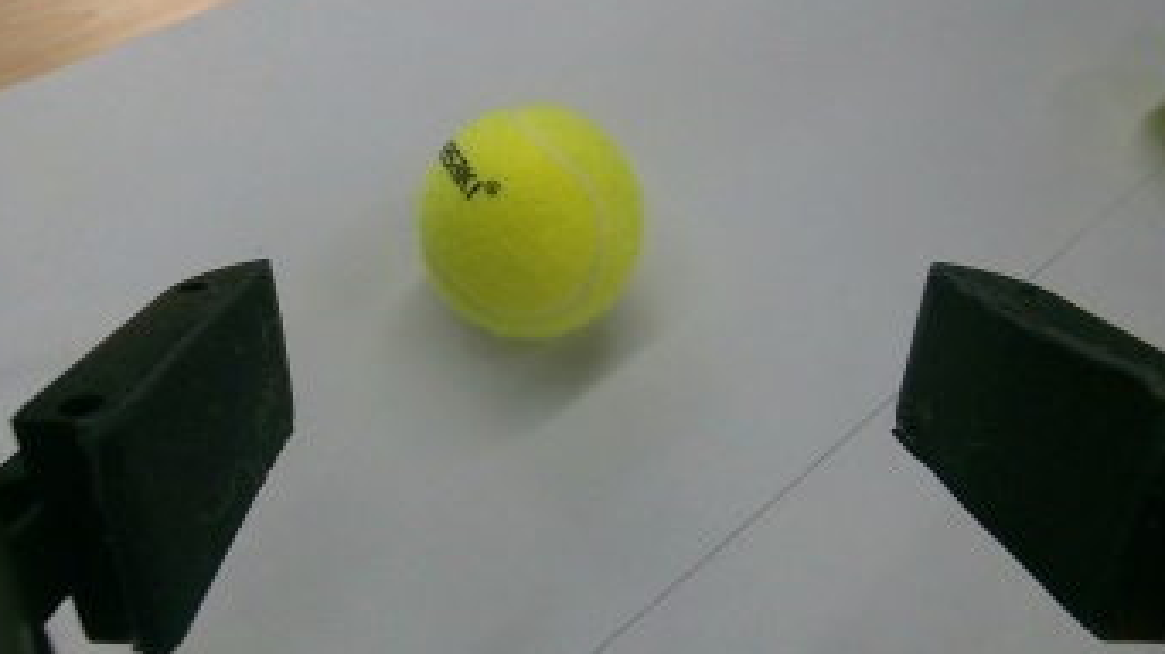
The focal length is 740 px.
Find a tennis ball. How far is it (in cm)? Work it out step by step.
Pixel: (529, 202)
Edge pixels: (531, 107), (531, 335)
Size in pixels = 335 - 107 = 228 px
Actual size ≈ 6.2 cm
Depth = focal length · actual size / size in pixels = 740 · 6.2 / 228 = 20.1 cm
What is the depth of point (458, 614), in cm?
19.3
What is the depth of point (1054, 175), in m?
0.284
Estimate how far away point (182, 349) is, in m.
0.077
